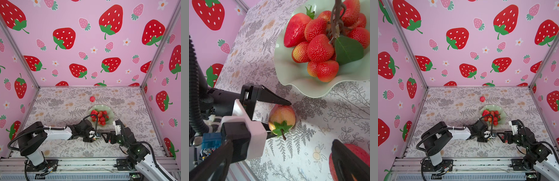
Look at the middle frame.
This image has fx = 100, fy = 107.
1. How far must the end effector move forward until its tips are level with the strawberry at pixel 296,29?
18.0 cm more.
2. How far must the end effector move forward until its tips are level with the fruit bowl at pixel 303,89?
8.8 cm more.
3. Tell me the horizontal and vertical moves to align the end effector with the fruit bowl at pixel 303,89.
You'd go 3.8 cm right and 0.9 cm up.
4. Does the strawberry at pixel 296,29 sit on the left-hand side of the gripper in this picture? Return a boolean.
False
